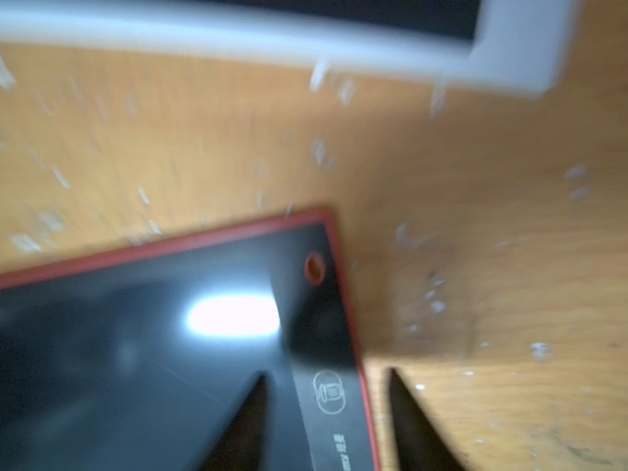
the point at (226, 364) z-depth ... 11.6 cm
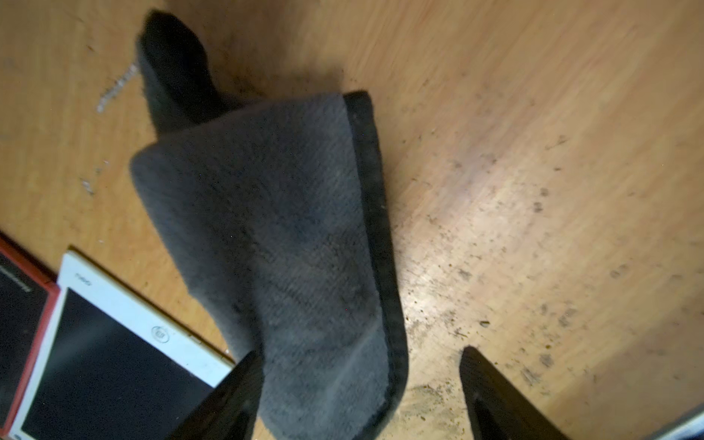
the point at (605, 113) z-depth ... 10.8 cm
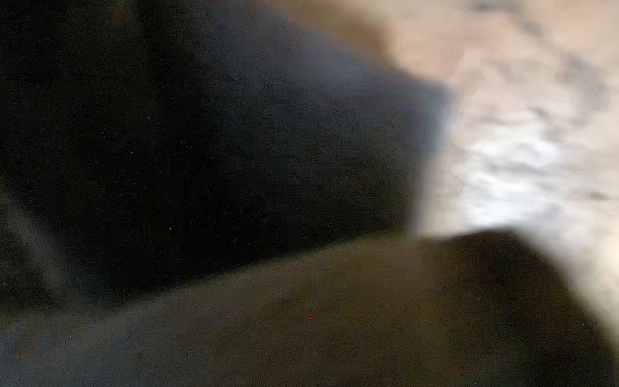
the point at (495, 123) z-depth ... 6.2 cm
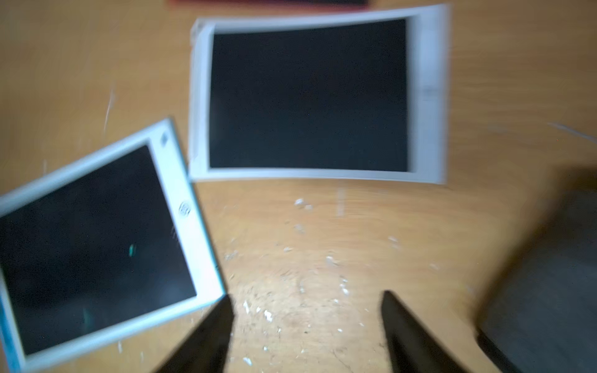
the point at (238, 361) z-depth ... 21.6 cm
